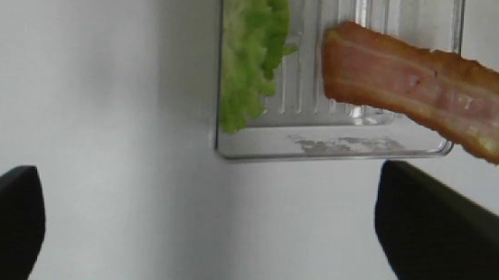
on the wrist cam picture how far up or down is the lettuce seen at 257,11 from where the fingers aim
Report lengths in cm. Up 2.9 centimetres.
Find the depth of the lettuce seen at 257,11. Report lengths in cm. About 20.0 centimetres.
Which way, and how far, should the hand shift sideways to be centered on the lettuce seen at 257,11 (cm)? Right 2.3 centimetres.
